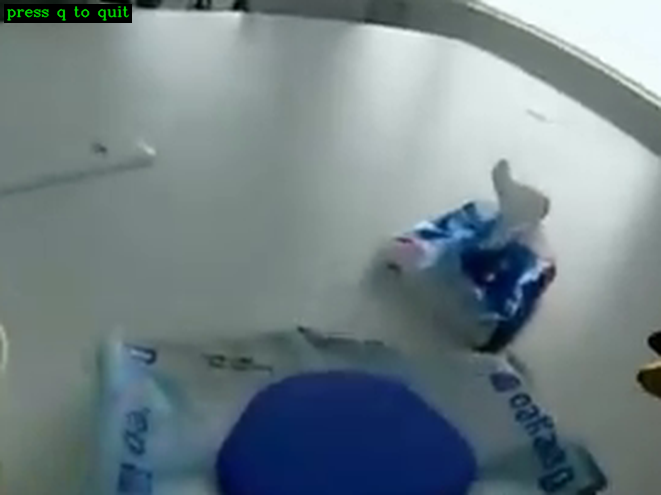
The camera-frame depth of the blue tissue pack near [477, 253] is 32.5cm.
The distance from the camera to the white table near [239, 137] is 40.6cm.
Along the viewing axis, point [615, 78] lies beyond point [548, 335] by 157.8cm.
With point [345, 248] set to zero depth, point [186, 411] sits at -13.4cm.
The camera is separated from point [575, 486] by 18.0cm.
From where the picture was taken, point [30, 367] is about 19.5cm away.
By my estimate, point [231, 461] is 16.8cm from the camera.
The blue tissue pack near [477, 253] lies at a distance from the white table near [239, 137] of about 20.8cm.
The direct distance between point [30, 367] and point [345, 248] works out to 19.3cm.
